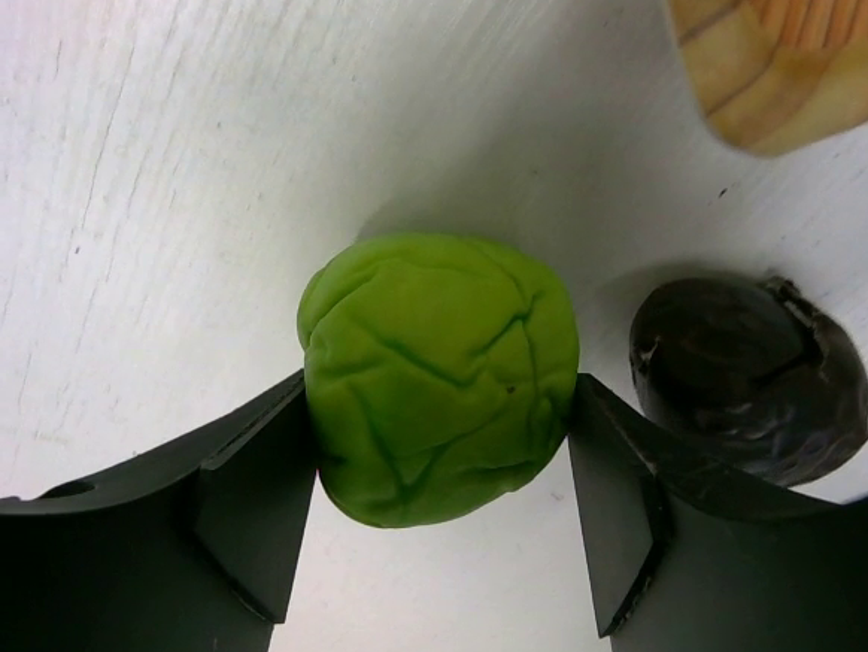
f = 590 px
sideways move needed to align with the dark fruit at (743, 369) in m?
0.070 right
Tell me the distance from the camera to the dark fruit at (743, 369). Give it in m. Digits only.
0.136
